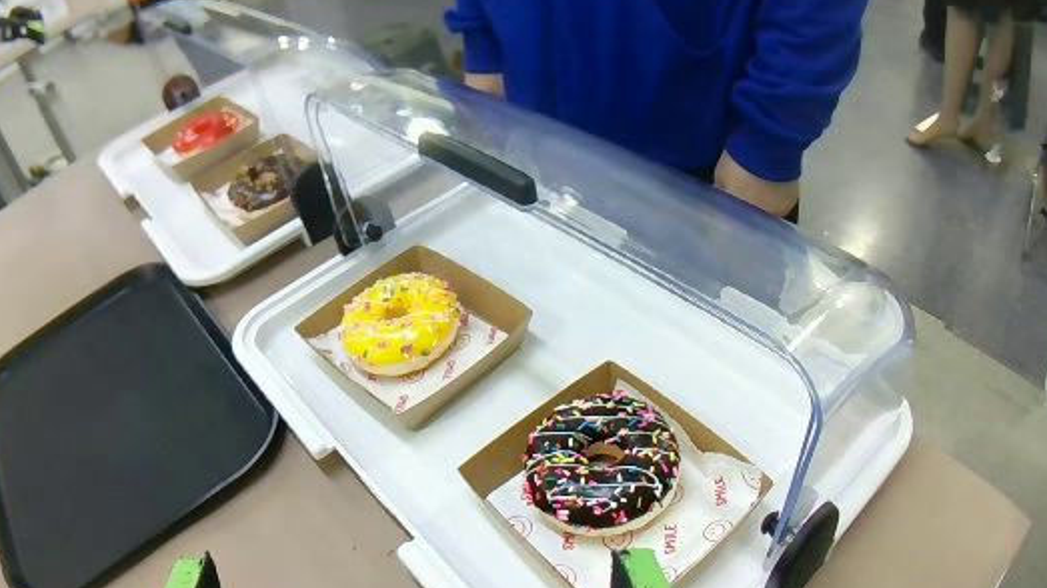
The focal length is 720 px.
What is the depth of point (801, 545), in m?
0.323
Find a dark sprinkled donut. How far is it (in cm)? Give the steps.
Pixel: (601, 461)
Edge pixels: (525, 463), (679, 463)
Size in the image = 679 - 525 = 154 px
Physical size ~ 9.3 cm
Distance from the camera = focal length * physical size / size in the image = 720 * 9.3 / 154 = 43.5 cm
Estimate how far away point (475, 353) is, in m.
0.536
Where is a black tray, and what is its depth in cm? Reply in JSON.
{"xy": [121, 417], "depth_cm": 58.7}
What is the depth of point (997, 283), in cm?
144.4
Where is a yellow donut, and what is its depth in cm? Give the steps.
Pixel: (401, 325)
Edge pixels: (350, 357), (450, 290)
Size in the image = sqrt((450 - 350)**2 + (357 - 290)**2) = 120 px
Physical size ~ 9.1 cm
Distance from the camera = focal length * physical size / size in the image = 720 * 9.1 / 120 = 54.6 cm
